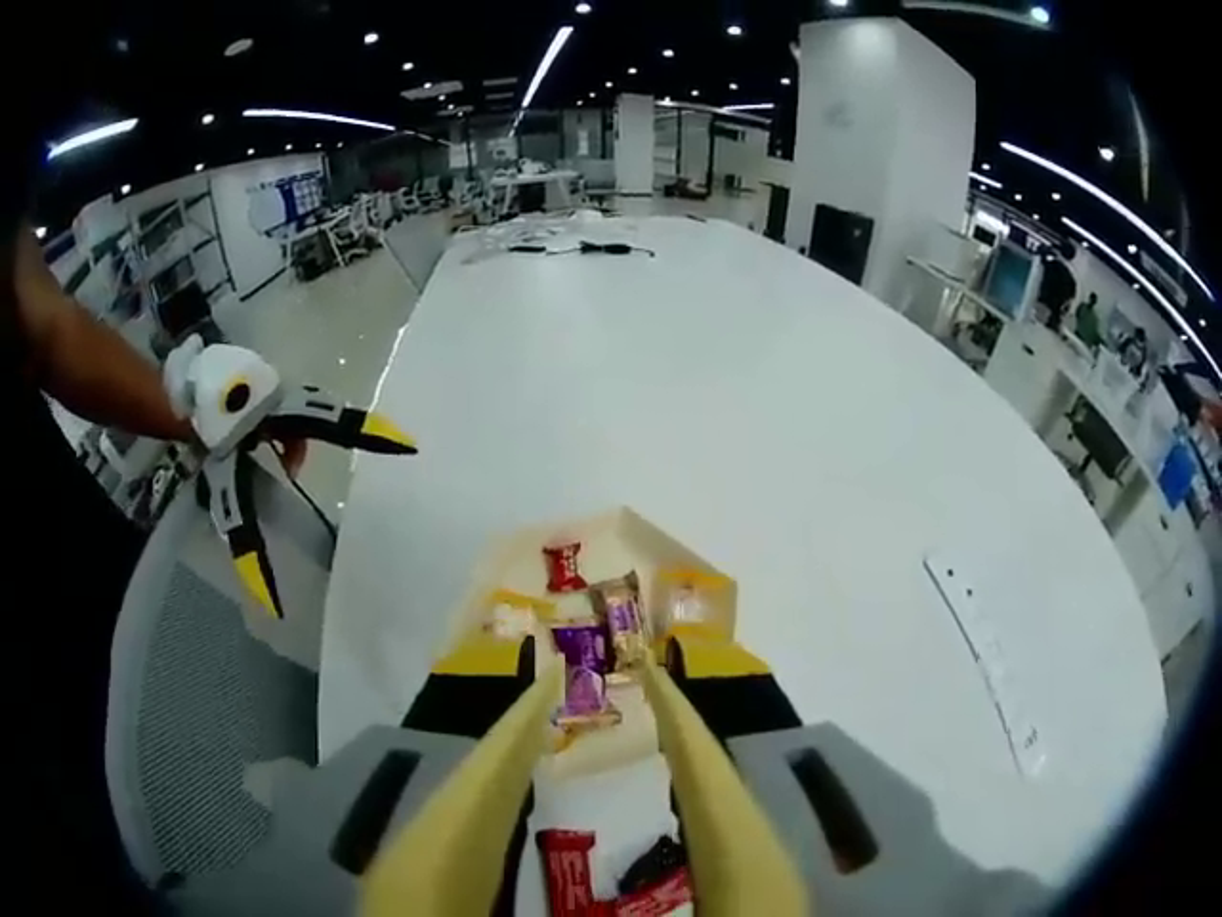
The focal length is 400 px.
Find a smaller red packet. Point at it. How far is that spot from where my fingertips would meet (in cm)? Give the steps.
Where the fingertips would meet: at (639, 626), depth: about 12.8 cm
Smaller red packet: at (562, 554), depth: about 31.2 cm
Forward = object depth - fingertip depth = 31.2 - 12.8 = 18.4 cm
Right of the fingertips: about -4.6 cm
Down from the fingertips: about 1.8 cm
Total distance = sqrt(forward^2 + right^2 + down^2) = sqrt(18.4^2 + (-4.6)^2 + 1.8^2) = 19.1 cm
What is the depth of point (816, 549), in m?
0.334
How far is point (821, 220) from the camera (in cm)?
198.2
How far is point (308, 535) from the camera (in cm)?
32.3
